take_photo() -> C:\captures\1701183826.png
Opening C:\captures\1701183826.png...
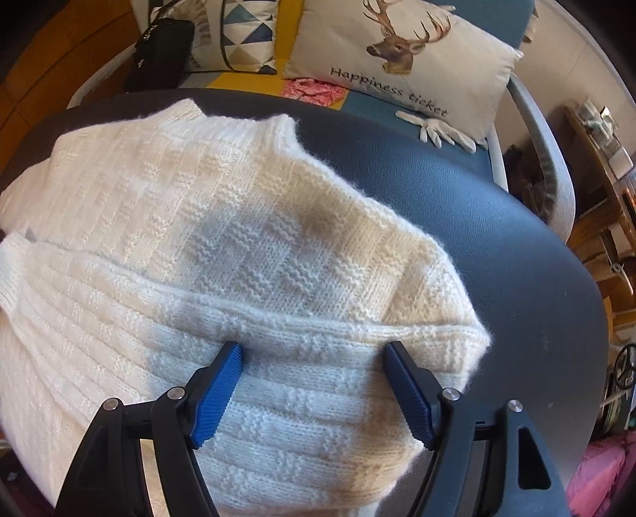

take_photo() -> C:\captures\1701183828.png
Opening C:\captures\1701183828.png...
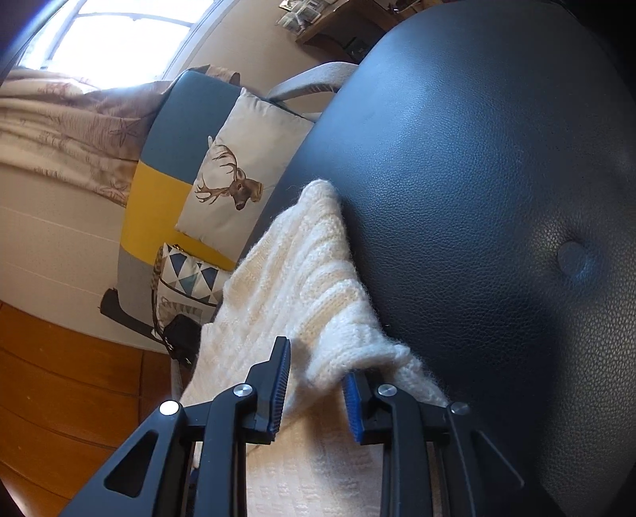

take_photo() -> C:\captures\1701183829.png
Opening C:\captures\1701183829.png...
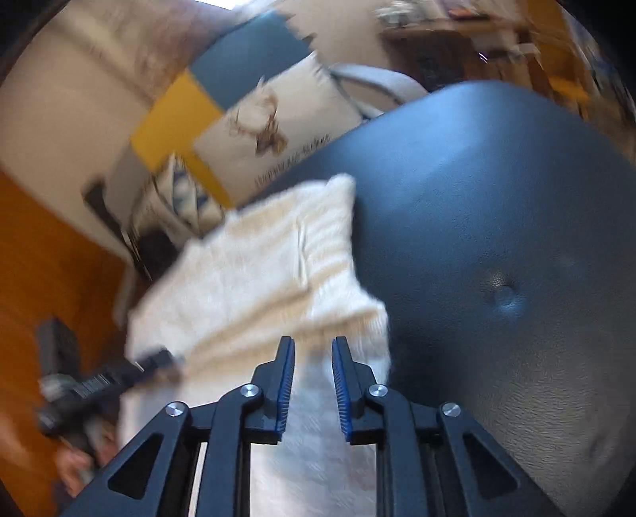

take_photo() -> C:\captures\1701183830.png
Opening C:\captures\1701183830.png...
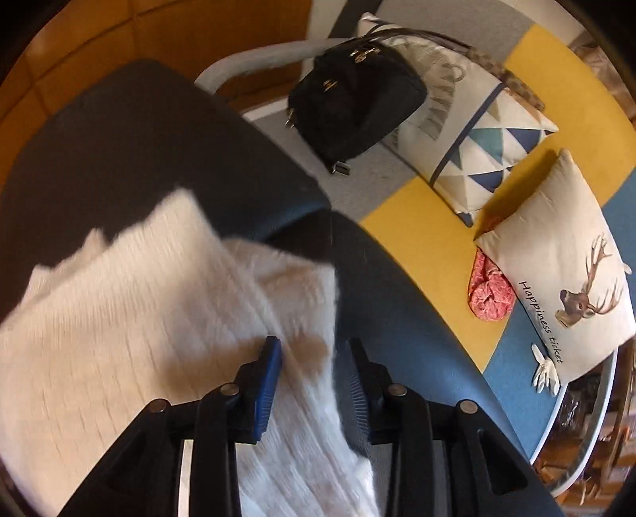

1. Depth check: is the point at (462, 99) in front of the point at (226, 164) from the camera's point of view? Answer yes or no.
no
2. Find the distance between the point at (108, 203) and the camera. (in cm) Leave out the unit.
18.1
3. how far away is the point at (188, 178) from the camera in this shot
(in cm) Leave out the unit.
19.4
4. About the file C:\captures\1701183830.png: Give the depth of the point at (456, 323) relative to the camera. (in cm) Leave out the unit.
41.4
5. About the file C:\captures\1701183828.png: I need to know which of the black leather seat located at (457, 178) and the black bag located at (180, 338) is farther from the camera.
black bag
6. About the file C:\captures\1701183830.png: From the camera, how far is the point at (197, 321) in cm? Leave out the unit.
12.4
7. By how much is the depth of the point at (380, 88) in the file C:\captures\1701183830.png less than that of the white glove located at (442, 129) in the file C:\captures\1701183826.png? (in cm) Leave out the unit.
9.4
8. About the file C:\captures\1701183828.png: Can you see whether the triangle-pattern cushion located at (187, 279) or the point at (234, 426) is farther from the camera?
triangle-pattern cushion located at (187, 279)
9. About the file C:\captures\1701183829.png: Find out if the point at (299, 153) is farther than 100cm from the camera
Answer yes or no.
no
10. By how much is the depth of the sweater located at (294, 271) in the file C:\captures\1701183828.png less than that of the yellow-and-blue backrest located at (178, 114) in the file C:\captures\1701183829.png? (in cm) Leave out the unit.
46.5
